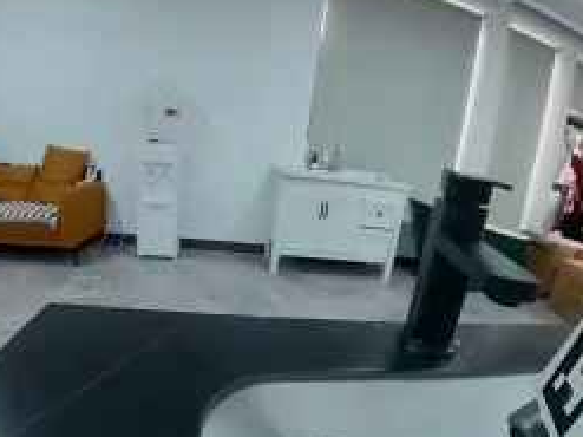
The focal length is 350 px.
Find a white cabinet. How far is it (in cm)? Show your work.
Pixel: (345, 218)
Edges: (270, 217), (402, 228)
Apparent size = sqrt((402 - 270)^2 + (228 - 217)^2) = 132 px
Physical size ≈ 100.7 cm
Distance = focal length * physical size / apparent size = 350 * 100.7 / 132 = 267.0 cm
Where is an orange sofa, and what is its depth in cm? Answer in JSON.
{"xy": [15, 197], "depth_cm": 220.6}
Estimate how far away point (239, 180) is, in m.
2.76
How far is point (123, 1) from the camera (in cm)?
211.9
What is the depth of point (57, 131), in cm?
235.4
